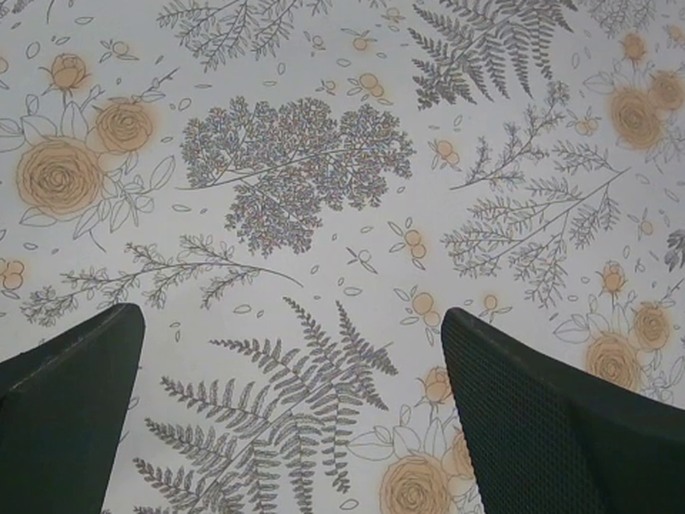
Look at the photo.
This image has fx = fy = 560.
- Which has the larger distance to the camera, pixel (558, 52) or pixel (7, 230)?
- pixel (558, 52)
- Which would the camera see as farther away: pixel (490, 254) or pixel (535, 506)?
- pixel (490, 254)
- Could you estimate how far pixel (454, 94) is from the camera?
- 347mm
- In this picture, how far from the camera is pixel (334, 107)?
- 317mm
- So how far is pixel (287, 194) from pixel (7, 230)?
- 137mm
